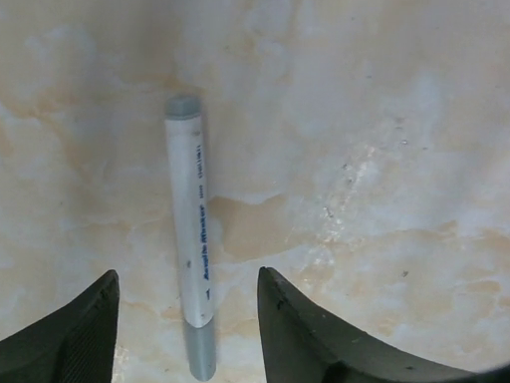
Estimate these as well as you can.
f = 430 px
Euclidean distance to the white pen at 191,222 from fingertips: 32 millimetres.
